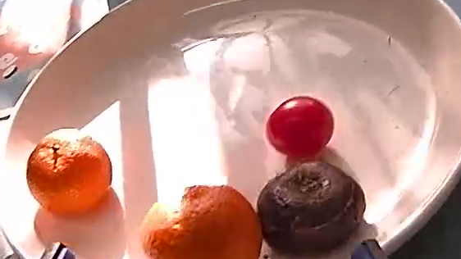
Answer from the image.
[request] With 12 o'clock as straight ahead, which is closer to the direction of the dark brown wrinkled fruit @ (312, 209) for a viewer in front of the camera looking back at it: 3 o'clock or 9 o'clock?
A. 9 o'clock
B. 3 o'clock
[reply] A
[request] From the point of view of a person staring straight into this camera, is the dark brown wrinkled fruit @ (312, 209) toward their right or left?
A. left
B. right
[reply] A
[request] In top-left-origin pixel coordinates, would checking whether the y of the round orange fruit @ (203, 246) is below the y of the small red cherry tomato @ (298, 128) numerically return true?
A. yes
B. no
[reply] B
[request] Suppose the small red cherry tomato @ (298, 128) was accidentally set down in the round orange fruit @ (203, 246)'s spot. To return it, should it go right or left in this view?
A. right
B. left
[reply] A
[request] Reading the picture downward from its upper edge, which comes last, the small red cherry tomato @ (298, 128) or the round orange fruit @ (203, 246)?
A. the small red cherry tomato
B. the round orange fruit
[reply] B
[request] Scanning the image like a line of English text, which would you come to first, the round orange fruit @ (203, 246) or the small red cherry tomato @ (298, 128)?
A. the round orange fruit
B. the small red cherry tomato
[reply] A
